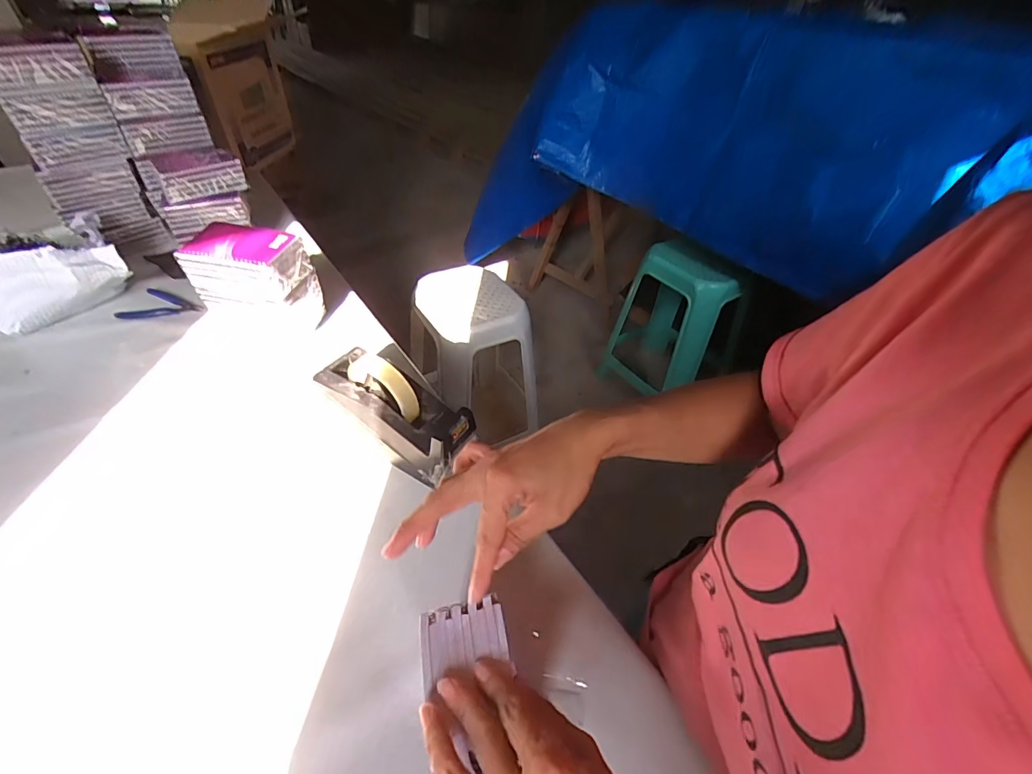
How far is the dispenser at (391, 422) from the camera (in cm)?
53.9
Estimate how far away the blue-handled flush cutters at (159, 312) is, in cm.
76.2
